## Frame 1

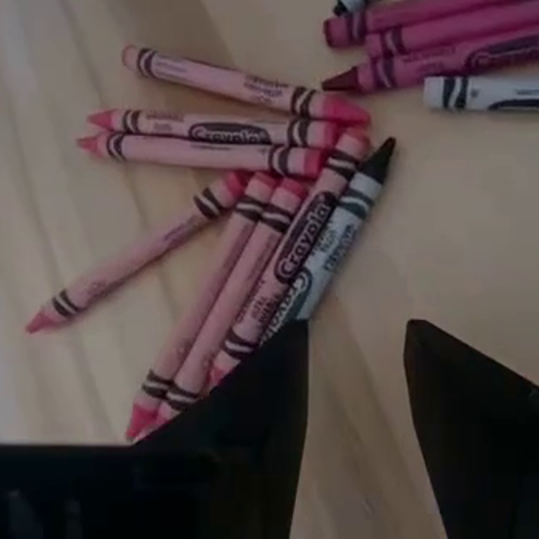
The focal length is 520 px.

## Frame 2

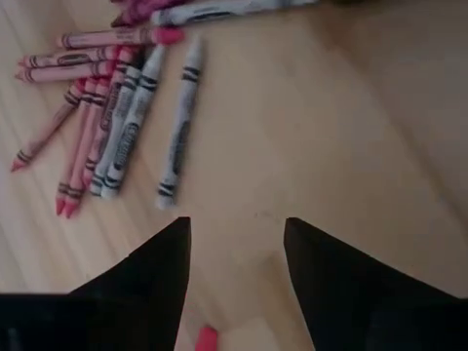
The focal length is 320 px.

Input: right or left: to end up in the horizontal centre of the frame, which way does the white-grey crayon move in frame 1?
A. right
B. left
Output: B
